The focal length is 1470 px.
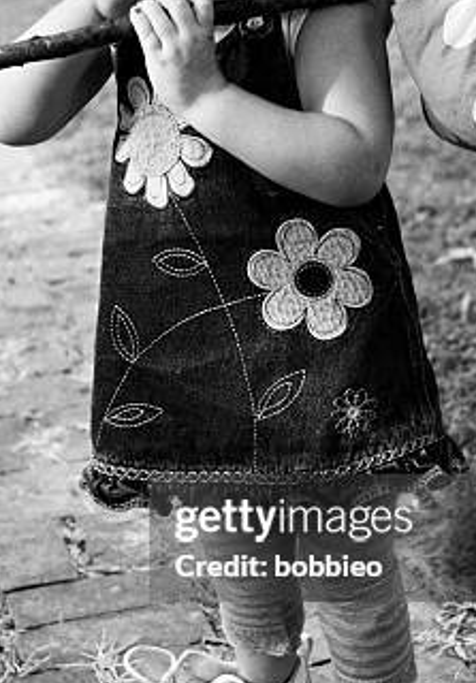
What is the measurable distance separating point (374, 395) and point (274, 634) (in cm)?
39

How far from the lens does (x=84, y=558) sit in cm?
232

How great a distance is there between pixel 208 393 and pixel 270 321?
0.11 metres

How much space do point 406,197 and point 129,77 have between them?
7.90 feet

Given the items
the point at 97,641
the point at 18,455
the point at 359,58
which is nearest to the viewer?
the point at 359,58

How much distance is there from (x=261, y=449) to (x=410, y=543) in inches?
31.4

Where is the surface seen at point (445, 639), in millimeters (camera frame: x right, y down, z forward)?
(292, 421, 2084)

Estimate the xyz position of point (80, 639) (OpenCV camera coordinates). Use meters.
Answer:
(-0.23, 0.43, 2.11)

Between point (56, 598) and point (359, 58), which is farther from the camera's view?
point (56, 598)

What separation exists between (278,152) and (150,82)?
20cm

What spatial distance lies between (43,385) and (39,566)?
2.35ft

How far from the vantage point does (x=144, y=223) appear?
1578 millimetres

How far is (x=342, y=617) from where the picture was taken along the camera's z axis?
1716mm

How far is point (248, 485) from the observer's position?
5.42 feet

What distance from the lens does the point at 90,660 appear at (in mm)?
2060

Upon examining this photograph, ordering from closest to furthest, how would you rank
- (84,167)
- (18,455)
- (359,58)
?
(359,58), (18,455), (84,167)

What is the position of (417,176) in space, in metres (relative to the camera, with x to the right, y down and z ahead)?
(0.50, -0.46, 4.13)

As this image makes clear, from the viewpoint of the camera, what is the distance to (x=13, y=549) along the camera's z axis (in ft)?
7.68

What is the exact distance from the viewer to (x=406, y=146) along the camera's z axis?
445cm

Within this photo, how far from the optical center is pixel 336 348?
1.56 m

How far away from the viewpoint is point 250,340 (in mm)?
1574

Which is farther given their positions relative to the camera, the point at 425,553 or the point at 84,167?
the point at 84,167

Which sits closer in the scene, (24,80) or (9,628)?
(24,80)
